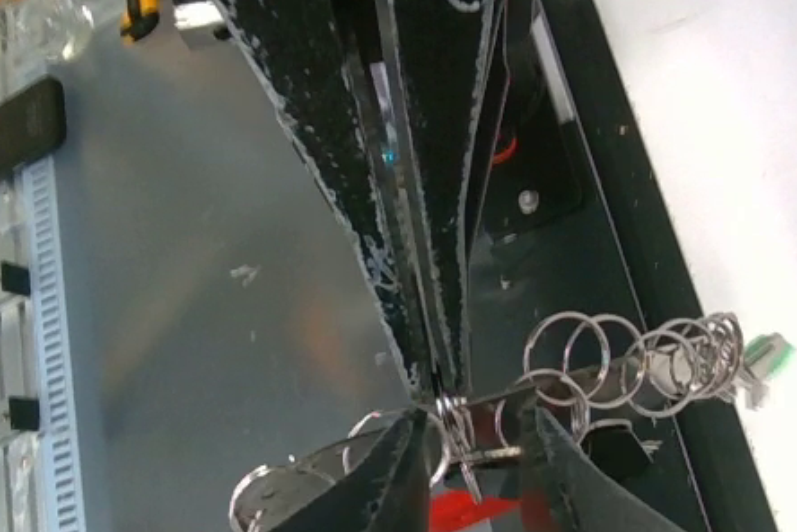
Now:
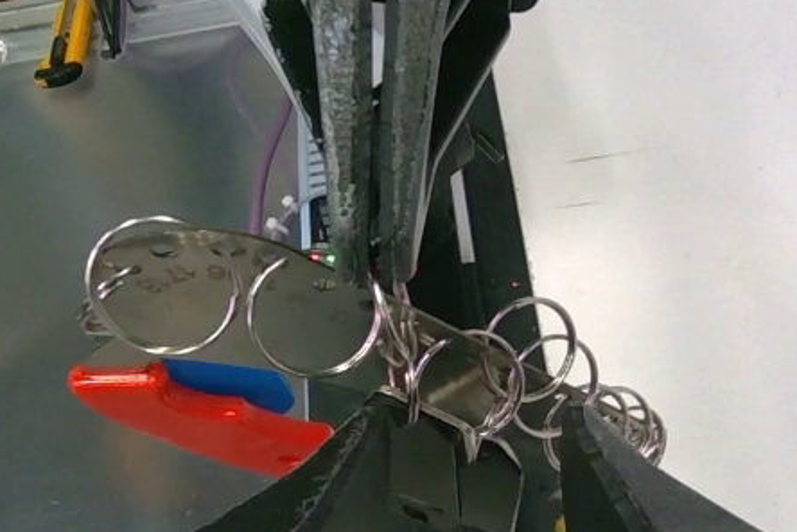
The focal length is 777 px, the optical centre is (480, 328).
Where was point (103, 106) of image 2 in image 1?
[186, 44]
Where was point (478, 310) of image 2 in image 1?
[588, 166]
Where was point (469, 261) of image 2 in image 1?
[568, 118]
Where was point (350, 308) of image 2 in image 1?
moved
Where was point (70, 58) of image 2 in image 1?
[145, 5]
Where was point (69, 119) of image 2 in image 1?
[162, 66]
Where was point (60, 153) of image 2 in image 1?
[164, 104]
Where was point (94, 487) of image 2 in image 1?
[275, 411]
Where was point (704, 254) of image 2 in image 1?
out of view
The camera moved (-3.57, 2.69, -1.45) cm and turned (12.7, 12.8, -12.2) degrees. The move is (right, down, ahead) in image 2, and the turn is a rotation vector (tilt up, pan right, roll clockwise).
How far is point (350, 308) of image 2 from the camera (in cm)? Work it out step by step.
In image 1: it moved, so can't triangulate
Estimated depth ~ 15.1 cm
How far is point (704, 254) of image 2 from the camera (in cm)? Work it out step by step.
In image 1: out of view, so can't triangulate
Estimated depth ~ 54.9 cm
